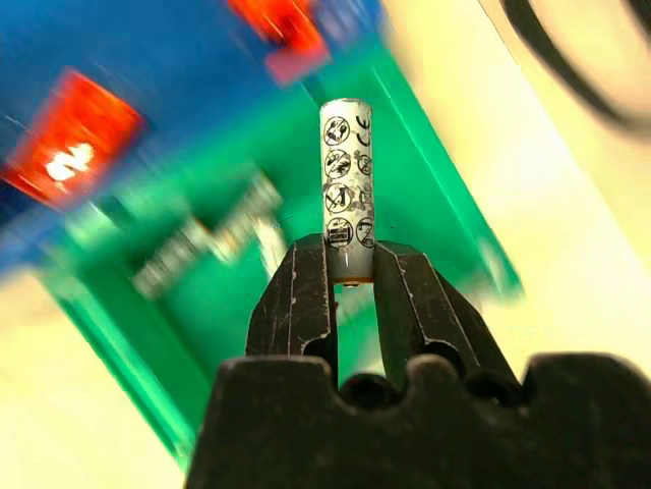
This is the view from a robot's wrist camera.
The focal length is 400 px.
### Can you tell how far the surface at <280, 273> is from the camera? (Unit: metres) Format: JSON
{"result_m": 0.078}

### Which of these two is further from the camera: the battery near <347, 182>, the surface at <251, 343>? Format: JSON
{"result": "battery near <347, 182>"}

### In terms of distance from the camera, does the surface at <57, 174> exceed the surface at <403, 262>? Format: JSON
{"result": true}

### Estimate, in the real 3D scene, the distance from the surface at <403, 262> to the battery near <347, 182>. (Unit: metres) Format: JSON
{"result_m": 0.029}

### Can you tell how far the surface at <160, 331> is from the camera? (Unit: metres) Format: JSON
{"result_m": 0.190}

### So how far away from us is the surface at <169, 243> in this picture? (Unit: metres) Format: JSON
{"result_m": 0.198}

